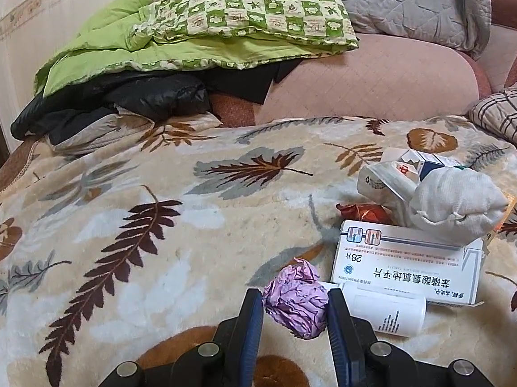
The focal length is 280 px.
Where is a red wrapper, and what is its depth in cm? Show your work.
Pixel: (364, 212)
Edge pixels: (336, 208), (392, 215)
Span in pixels = √((392 − 336)² + (215 − 208)²) = 56 px
True span ≈ 5.0 cm
Depth = focal length × true span ÷ span in pixels = 280 × 5.0 ÷ 56 = 25.0 cm
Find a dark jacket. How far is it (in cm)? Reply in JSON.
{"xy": [118, 103], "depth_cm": 38.7}
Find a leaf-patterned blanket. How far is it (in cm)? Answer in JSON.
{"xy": [118, 241], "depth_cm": 22.7}
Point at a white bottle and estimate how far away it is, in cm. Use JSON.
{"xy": [391, 315], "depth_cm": 15.8}
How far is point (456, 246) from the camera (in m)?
0.174
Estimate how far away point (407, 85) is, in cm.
55.2
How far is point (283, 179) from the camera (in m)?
0.327
